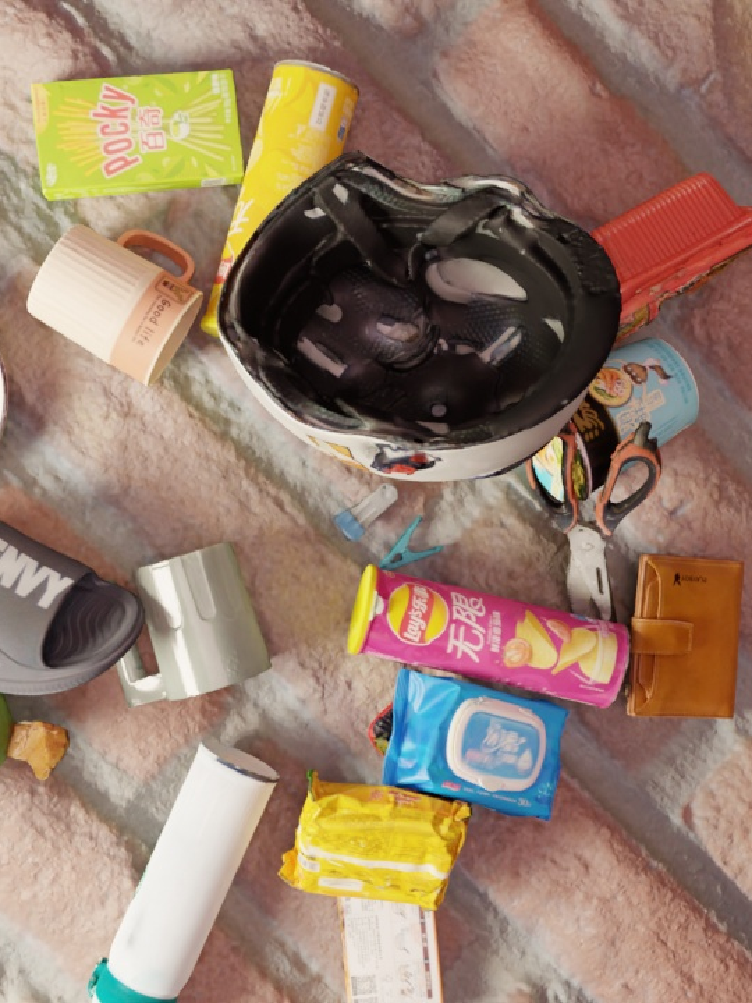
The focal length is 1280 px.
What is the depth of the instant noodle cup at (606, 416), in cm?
100.1
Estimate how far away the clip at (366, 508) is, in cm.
101.9
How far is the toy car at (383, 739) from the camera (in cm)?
101.4
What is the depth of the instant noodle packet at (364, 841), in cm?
96.4
